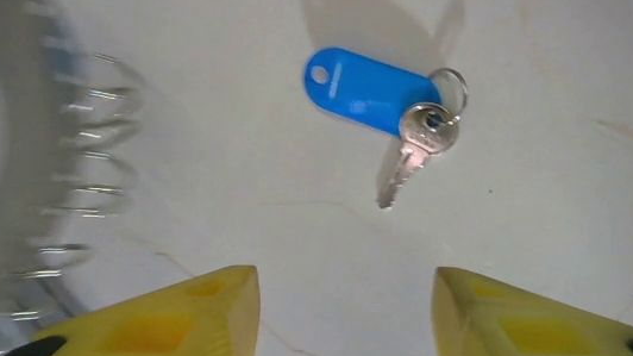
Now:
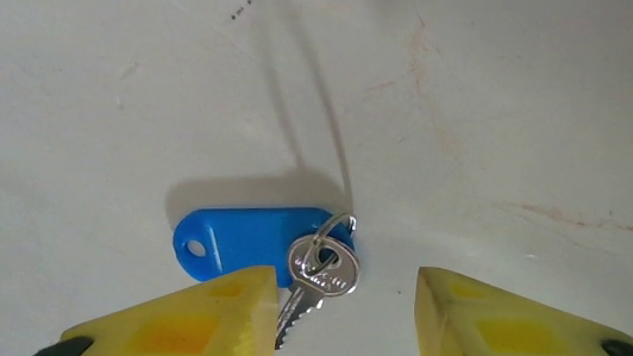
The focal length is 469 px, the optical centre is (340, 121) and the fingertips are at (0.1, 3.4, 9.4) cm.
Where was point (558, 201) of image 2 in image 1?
[628, 119]
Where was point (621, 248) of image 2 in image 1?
out of view
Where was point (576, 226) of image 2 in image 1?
out of view
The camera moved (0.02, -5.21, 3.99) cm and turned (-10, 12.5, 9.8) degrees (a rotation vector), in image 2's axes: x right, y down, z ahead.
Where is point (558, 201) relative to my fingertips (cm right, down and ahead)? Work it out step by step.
In image 1: (628, 119)
Lens distortion: small
Corrected for the turn = (628, 119) rotated by (10, -12.5, -9.8) degrees = (496, 3)
Parallax in y = 3 − 201 = -198 px
Pixels from centre = 3 − 121 = -118 px
Depth = (focal length × move down − pixels from centre × move ahead) ÷ parallax = (469 × (-5.21) − (-118) × 3.99) ÷ (-198) = (-2443.49 − (-470.82)) ÷ (-198) = -1972.67 ÷ (-198) = 10.0 cm
Right of the camera = (x − centre x) × depth ÷ focal length = (558 − 340) × 10.0 ÷ 469 = 4.6 cm
Down from the camera = (y − centre y) × depth ÷ focal length = (201 − 121) × 10.0 ÷ 469 = 1.7 cm
Offset = (right, down, depth) − fingertips = (4.6, 1.7, 10.0) − (0.1, 3.4, 9.4) = (4.5, -1.7, 0.6) cm
Between the fingers? maybe
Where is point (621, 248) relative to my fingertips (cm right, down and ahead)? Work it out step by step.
In image 1: out of view, so can't triangulate
Depth ≈ 9.9 cm
Right of the camera = (x − centre x) × depth ÷ focal length = (621 − 340) × 9.9 ÷ 469 = 5.9 cm
Down from the camera = (y − centre y) × depth ÷ focal length = (248 − 121) × 9.9 ÷ 469 = 2.7 cm
Offset = (right, down, depth) − fingertips = (5.9, 2.7, 9.9) − (0.1, 3.4, 9.4) = (5.8, -0.7, 0.5) cm
Between the fingers? no
